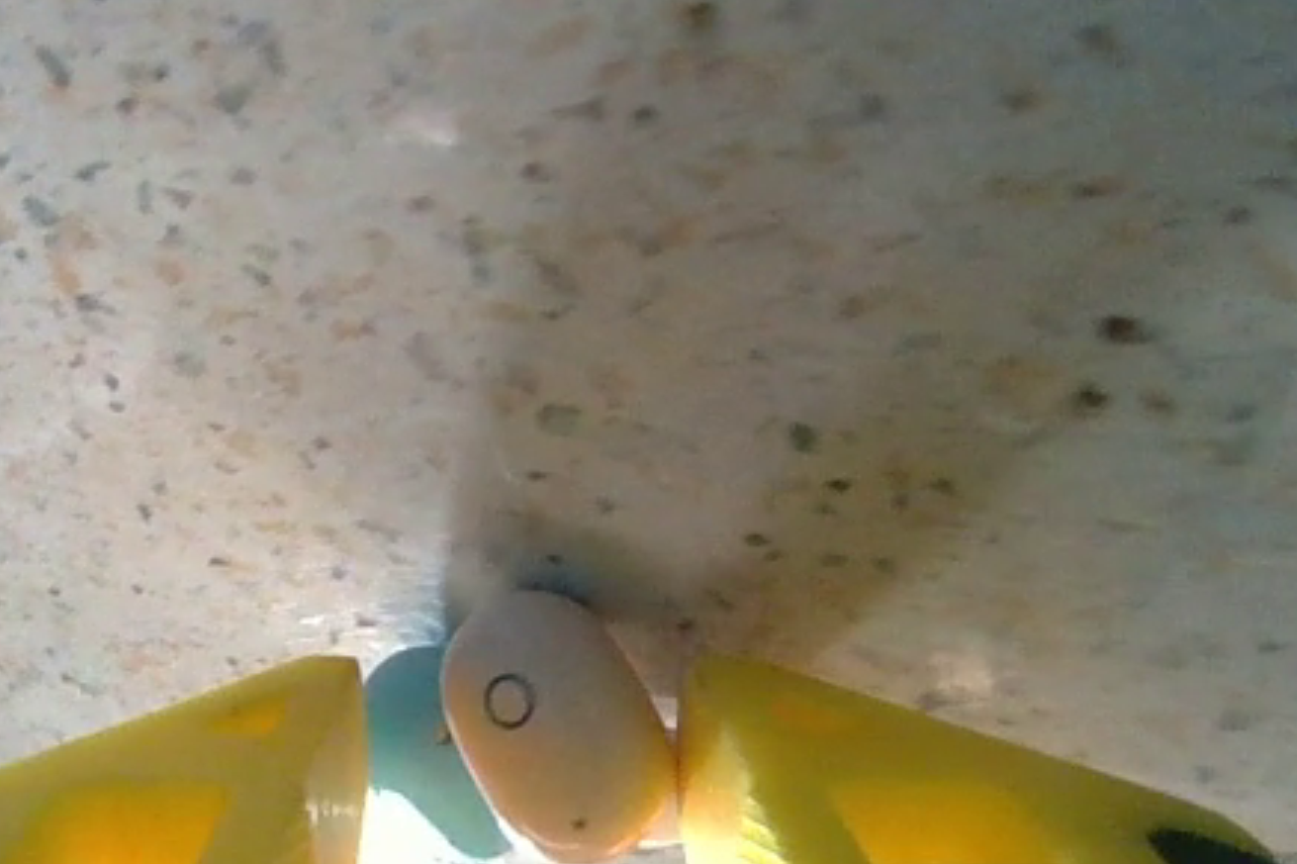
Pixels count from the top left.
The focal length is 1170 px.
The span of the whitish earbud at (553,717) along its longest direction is 2cm.
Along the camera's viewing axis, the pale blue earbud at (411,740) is 10cm out.
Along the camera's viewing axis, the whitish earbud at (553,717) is 9cm out.
